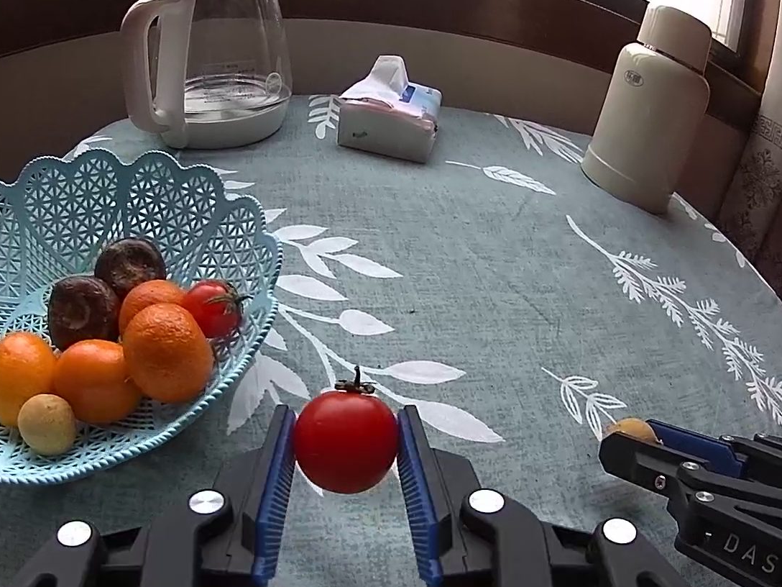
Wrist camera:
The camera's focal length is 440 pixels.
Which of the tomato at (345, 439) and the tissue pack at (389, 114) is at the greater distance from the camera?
tissue pack
